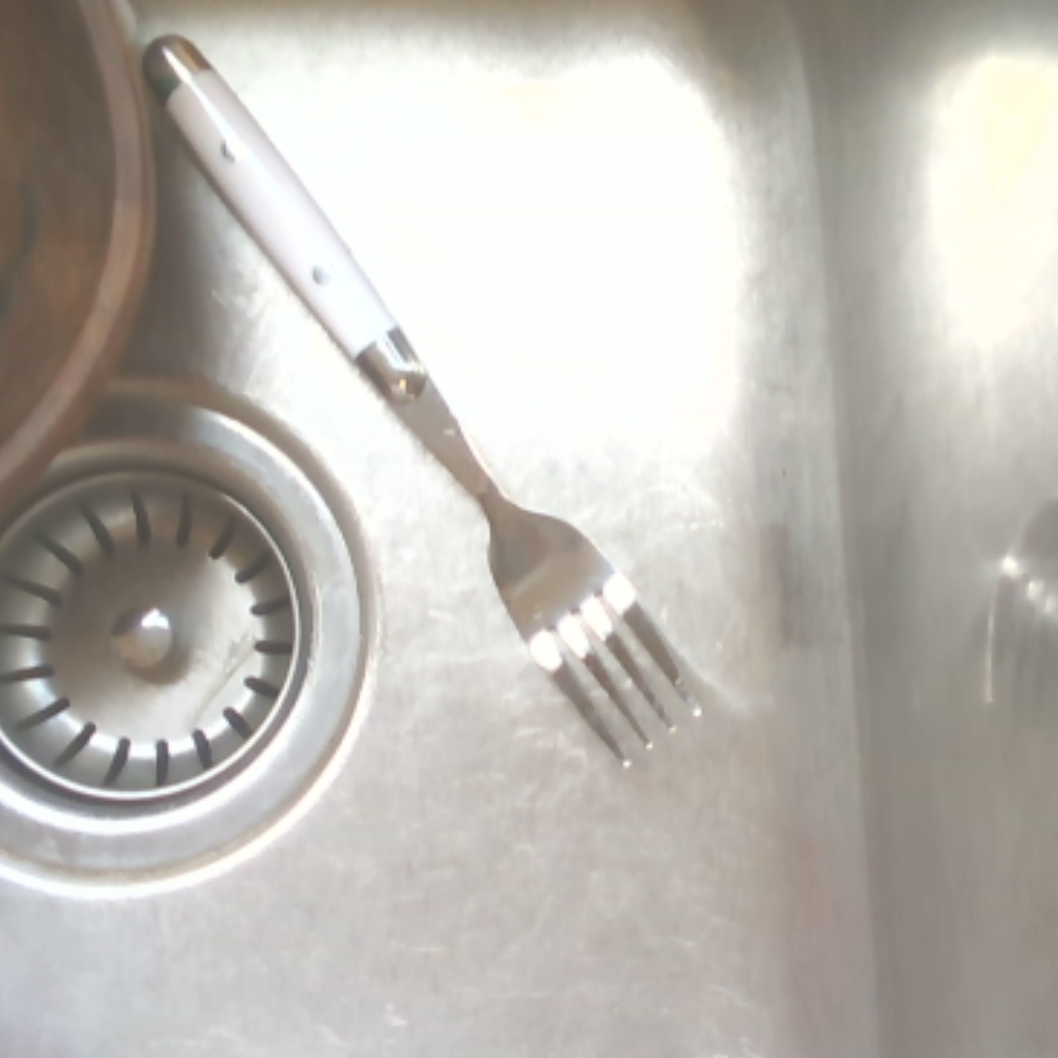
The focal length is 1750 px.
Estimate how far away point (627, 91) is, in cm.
41.1
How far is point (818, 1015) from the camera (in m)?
0.399
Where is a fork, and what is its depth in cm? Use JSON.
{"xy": [572, 607], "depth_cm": 40.6}
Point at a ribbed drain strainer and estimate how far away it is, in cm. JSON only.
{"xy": [134, 607], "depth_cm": 42.1}
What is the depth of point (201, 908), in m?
0.403
